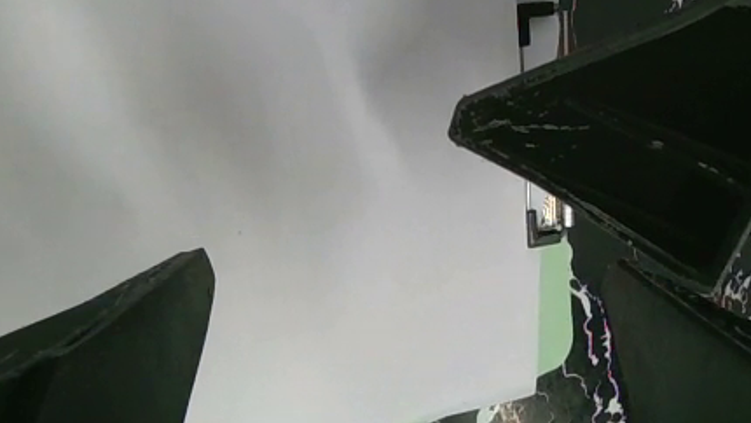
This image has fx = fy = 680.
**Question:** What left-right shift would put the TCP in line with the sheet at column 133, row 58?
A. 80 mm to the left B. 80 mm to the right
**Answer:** A

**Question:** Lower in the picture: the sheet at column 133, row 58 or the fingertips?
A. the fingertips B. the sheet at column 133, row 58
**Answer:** A

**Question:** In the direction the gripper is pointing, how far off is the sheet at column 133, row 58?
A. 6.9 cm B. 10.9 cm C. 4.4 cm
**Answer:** A

